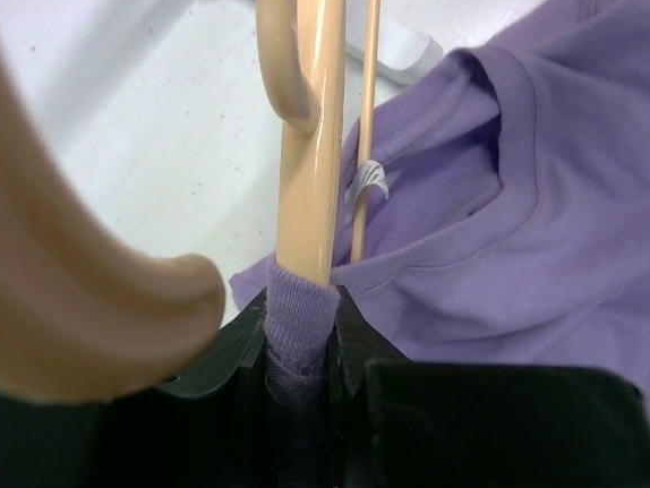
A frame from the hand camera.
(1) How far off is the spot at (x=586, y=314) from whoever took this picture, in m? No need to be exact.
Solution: 0.24 m
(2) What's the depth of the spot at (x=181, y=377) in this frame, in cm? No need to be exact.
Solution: 7 cm
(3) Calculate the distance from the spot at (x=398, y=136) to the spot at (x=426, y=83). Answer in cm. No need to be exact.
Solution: 3 cm
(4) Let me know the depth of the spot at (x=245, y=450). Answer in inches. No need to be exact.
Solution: 3 in
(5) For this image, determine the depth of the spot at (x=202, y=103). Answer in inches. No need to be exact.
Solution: 13 in
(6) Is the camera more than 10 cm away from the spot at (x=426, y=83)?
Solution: Yes
